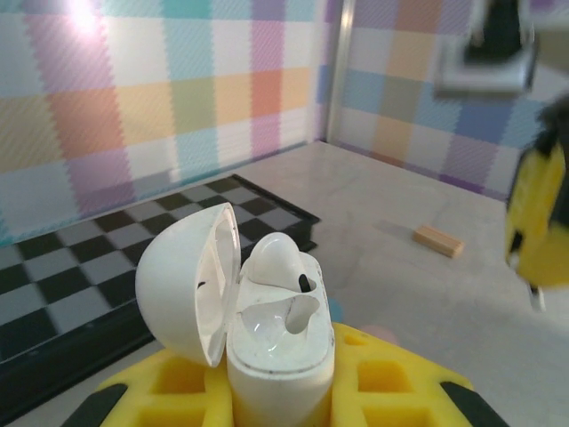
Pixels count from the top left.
Relative to the camera, the white charging case near (271, 347) sits at a depth of 6.1 cm.
The camera sees pixel (116, 99) at a depth of 50.0 cm.
Looking through the camera, pixel (372, 205) is about 57.8 cm away.
Looking through the camera, pixel (159, 218) is about 42.9 cm away.
Judging by eye, pixel (308, 252) is 45.6 cm from the camera.
